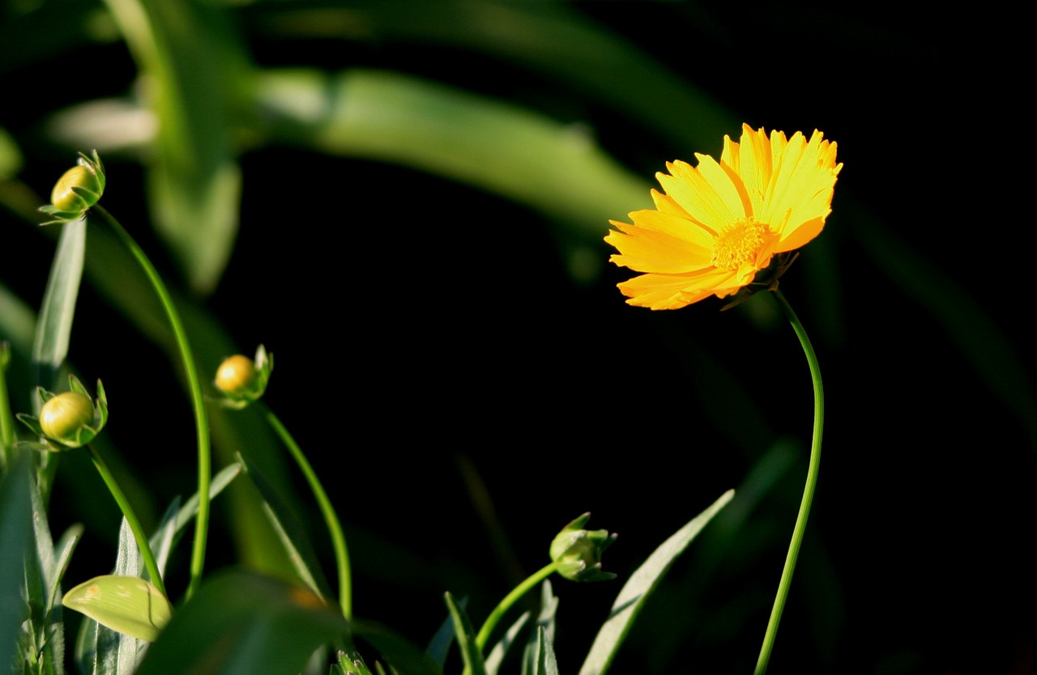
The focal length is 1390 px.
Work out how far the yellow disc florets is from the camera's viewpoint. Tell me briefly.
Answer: Somewhere near 0.288 meters.
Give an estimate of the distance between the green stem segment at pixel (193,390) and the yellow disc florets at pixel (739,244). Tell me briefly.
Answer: Estimated: 0.114 meters.
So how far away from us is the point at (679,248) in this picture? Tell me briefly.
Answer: I'd estimate 0.298 meters.
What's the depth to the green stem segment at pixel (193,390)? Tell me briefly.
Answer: Roughly 0.263 meters.
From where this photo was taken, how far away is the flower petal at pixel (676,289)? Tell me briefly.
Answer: The camera is 0.287 meters from the flower petal at pixel (676,289).
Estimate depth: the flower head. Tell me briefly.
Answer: Estimated at 0.298 meters.
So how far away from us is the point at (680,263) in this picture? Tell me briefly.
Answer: The point at (680,263) sits about 0.294 meters away.
